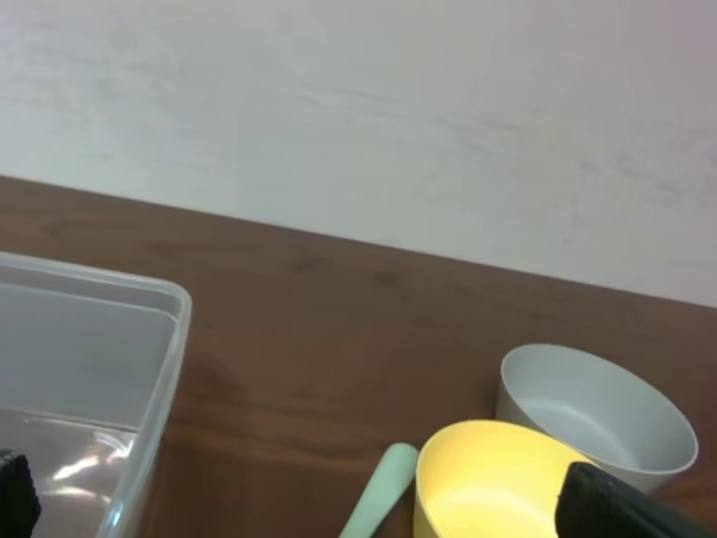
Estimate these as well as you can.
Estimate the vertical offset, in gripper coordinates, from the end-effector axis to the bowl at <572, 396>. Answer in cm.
Down by 16.0 cm
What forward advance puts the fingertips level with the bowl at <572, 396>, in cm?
26.8 cm
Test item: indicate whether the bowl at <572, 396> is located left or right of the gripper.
Right
